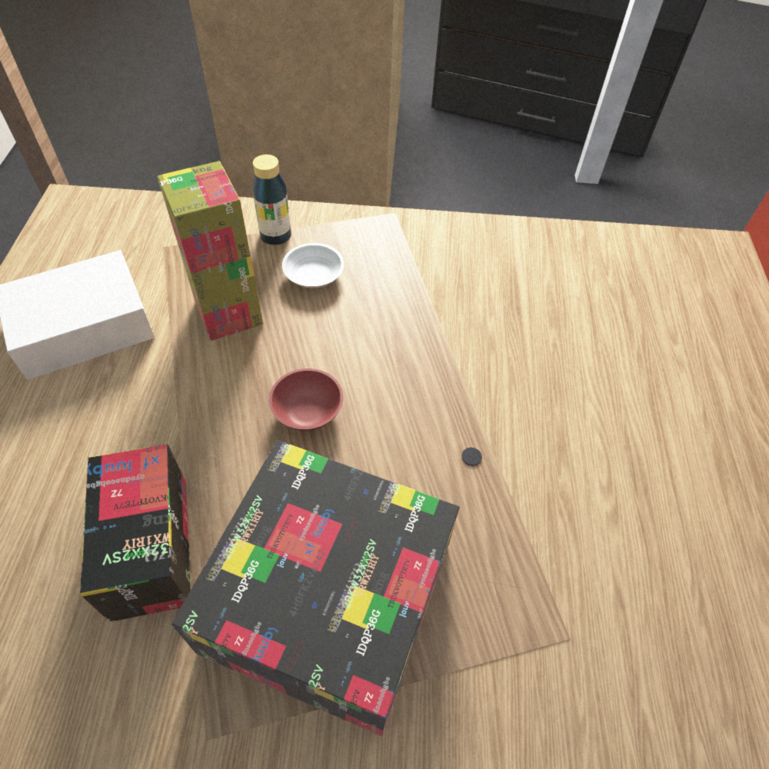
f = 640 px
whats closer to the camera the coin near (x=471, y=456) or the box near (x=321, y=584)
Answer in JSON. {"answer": "box"}
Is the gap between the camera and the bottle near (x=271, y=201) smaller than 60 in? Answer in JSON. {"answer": true}
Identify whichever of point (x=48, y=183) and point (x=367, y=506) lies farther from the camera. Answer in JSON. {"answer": "point (x=48, y=183)"}
